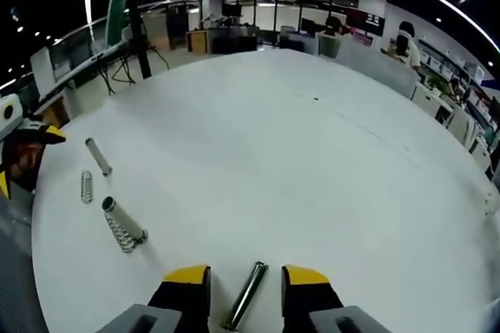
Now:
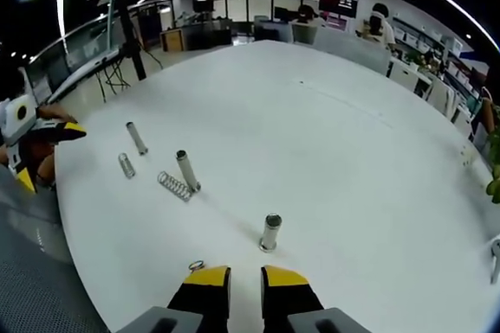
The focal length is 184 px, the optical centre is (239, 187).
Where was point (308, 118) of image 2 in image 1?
[316, 150]
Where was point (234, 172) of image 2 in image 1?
[192, 225]
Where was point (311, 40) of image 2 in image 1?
[335, 54]
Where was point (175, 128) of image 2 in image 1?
[147, 146]
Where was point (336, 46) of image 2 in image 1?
[361, 63]
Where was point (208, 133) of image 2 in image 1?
[179, 159]
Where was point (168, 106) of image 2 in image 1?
[152, 116]
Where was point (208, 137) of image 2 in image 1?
[177, 166]
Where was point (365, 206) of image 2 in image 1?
[366, 296]
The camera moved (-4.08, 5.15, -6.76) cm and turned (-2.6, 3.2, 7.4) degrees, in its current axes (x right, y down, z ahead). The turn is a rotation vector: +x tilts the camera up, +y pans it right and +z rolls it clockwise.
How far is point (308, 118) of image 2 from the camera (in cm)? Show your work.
Same point in image 1: (316, 150)
Lens distortion: too large to triangulate
Depth ≈ 29.3 cm
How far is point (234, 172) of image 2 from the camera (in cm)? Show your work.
Same point in image 1: (192, 225)
Lens distortion: small
With the camera's turn undone = (192, 225) rotated by (2.6, -3.2, -7.4) degrees = (186, 223)
Parallax in y = 223 − 172 = 51 px
Pixels from centre = 223 − 187 = 36 px
Depth = (focal length × move down − pixels from centre × move ahead) / parallax = (184 × 5.15 − 36 × (-6.76)) / 51 = (947.6 − (-243.36)) / 51 = 1190.96 / 51 = 23.4 cm
